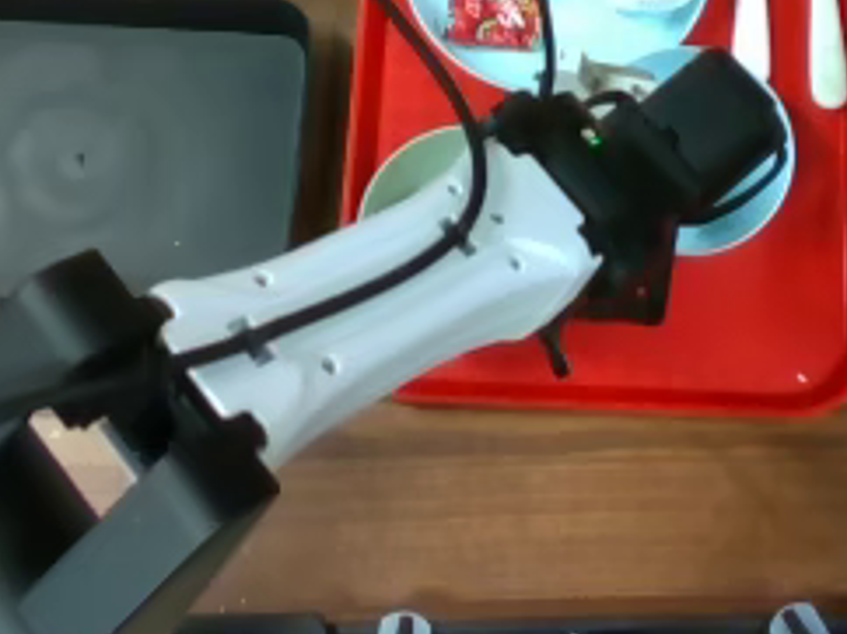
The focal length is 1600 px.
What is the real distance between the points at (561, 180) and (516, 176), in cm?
2.0
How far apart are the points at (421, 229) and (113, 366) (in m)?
0.113
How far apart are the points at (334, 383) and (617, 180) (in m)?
0.165
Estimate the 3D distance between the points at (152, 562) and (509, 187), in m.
0.194
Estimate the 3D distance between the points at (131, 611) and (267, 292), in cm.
10.1
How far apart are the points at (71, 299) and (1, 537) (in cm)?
7.3
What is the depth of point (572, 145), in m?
0.604
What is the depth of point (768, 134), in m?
0.690
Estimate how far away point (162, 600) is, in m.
0.424
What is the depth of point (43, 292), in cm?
44.1
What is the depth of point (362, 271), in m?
0.508
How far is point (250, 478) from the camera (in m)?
0.433
